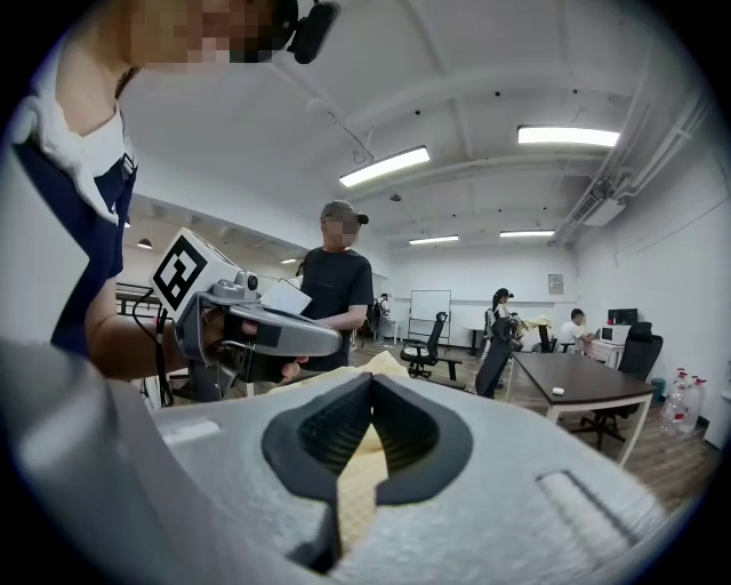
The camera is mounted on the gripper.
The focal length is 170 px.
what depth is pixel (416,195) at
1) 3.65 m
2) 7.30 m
1) 3.65 m
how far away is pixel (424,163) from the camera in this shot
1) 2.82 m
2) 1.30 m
1) 2.82 m
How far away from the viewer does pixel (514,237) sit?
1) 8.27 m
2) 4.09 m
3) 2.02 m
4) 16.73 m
2) 4.09 m
